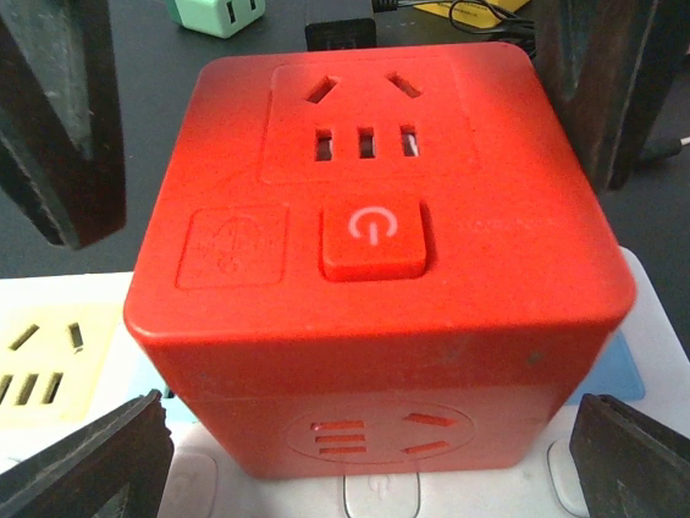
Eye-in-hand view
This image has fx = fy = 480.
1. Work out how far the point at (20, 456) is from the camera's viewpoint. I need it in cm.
10.6 cm
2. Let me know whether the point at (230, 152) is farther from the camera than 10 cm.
no
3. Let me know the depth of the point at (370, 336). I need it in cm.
5.2 cm
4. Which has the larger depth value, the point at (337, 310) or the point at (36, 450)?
the point at (36, 450)
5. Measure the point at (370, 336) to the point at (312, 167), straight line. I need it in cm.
2.7 cm
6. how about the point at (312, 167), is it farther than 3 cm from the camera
yes
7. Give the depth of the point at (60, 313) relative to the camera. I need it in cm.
13.1 cm
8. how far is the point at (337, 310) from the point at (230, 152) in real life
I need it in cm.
3.2 cm
